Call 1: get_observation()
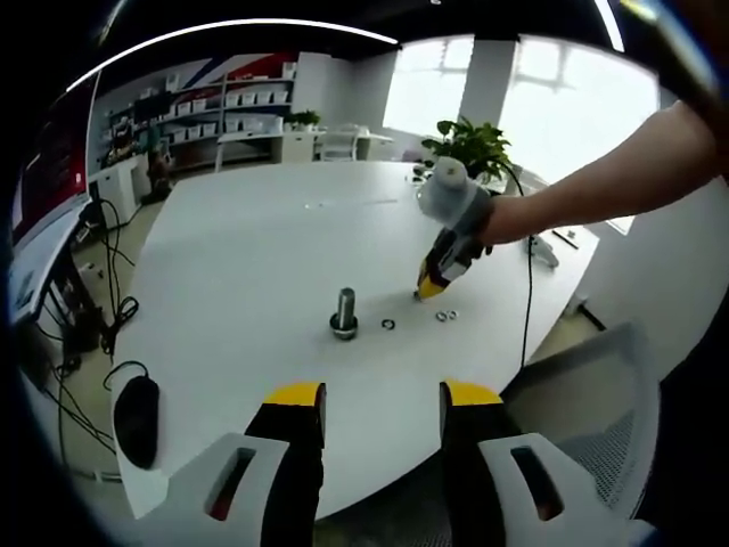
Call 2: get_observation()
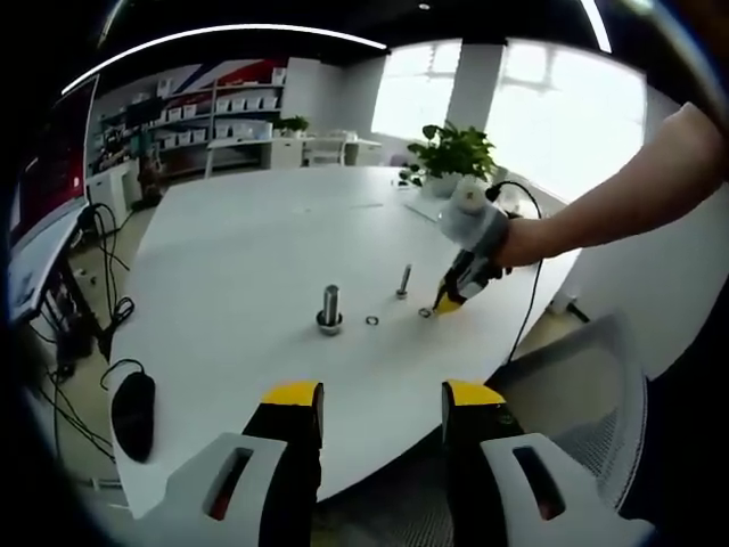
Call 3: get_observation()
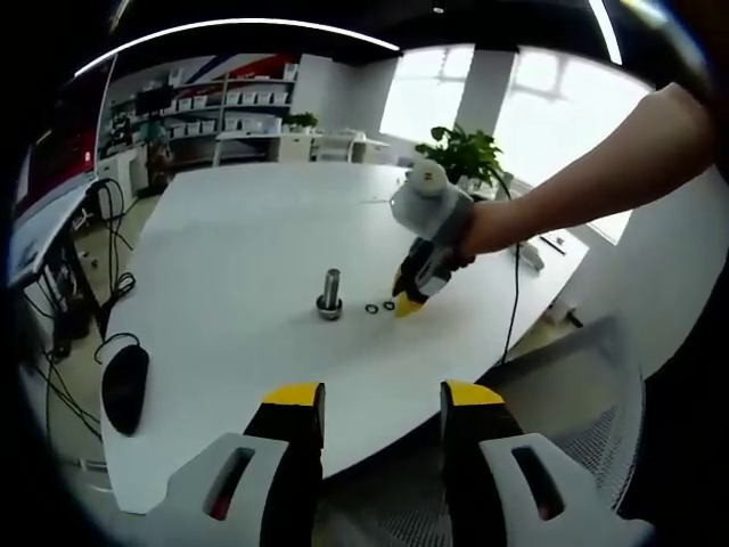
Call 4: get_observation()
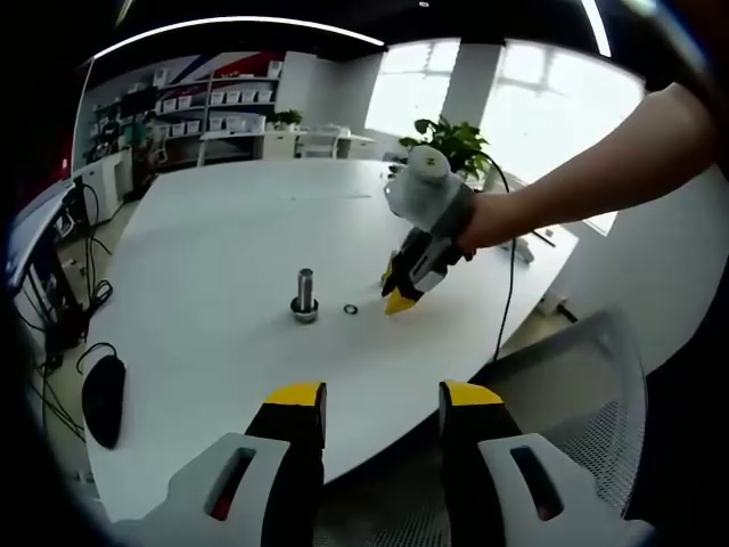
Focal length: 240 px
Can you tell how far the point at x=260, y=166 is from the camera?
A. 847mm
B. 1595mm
A
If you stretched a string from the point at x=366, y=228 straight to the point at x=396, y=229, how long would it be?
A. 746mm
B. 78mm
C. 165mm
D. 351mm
B
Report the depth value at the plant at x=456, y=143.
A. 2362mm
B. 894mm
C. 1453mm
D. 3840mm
B
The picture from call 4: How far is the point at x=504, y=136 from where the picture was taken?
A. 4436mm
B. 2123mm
B
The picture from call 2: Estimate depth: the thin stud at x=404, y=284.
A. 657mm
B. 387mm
B
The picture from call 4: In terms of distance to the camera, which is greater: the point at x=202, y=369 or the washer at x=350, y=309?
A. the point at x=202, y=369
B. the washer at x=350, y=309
B
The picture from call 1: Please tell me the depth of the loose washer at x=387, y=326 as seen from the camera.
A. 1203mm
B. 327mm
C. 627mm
B
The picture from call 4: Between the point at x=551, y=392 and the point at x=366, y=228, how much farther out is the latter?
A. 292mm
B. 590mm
A
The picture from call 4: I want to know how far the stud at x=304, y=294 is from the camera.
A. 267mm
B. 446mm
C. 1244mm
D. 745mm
A
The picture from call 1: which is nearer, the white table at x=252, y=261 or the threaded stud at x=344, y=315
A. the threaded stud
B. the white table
A
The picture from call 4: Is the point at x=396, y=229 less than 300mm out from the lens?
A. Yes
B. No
B
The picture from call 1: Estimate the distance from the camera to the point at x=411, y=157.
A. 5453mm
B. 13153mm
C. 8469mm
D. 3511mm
D
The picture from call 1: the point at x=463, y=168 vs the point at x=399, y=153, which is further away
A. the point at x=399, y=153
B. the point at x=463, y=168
A
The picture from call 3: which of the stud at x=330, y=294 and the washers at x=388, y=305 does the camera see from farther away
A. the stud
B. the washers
B
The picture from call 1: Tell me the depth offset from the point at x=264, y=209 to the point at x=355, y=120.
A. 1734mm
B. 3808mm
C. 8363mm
B
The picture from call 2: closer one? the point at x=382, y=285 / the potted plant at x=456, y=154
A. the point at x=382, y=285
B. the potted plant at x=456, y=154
A
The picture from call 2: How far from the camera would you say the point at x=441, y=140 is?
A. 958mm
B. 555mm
A
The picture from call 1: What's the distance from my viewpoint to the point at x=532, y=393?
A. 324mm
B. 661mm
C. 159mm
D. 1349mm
A
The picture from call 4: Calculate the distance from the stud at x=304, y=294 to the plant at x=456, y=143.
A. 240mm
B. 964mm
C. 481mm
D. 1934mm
B
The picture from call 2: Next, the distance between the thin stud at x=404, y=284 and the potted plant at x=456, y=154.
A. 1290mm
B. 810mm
B
